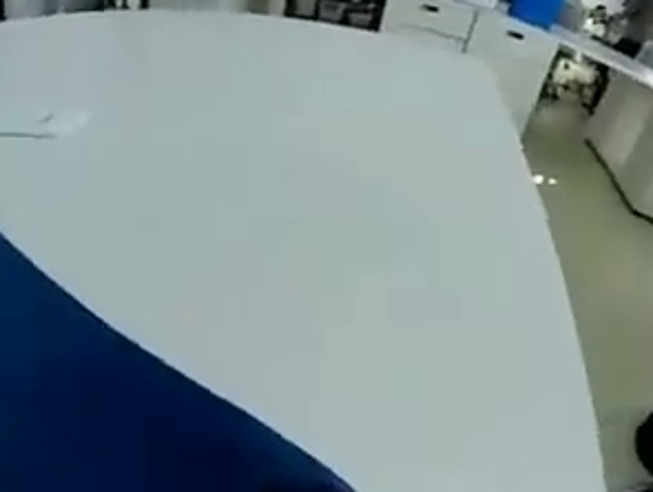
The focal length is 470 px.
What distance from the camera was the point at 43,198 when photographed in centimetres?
31.2

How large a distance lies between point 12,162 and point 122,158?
0.117 m

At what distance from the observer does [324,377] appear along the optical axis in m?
0.205

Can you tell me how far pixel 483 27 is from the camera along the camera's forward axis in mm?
1848

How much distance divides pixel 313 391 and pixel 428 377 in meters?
0.056

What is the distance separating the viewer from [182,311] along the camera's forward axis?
0.756ft

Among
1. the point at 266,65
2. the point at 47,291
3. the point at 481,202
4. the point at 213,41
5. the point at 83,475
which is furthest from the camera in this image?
the point at 213,41

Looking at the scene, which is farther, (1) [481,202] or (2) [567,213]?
(2) [567,213]

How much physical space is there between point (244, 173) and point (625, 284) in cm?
192.5

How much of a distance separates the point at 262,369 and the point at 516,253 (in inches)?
7.78

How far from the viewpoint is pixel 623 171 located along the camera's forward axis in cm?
243.7

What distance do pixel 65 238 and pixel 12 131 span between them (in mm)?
235

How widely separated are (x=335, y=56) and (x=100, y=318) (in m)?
0.548

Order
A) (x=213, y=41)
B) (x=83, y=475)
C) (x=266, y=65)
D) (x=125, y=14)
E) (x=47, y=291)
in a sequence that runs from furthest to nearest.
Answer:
1. (x=125, y=14)
2. (x=213, y=41)
3. (x=266, y=65)
4. (x=47, y=291)
5. (x=83, y=475)

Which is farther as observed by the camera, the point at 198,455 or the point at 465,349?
the point at 465,349

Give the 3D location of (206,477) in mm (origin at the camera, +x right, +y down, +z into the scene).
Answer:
(-44, 79, 147)

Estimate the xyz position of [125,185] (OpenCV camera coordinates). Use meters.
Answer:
(-0.149, -0.050, 0.326)

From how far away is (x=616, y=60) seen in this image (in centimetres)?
195.7

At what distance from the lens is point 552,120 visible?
9.942ft

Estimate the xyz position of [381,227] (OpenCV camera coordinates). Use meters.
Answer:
(0.036, -0.013, 0.310)

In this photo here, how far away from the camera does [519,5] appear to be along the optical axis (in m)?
1.912

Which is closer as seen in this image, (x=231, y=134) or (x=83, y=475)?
(x=83, y=475)

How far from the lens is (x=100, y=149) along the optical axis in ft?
1.222
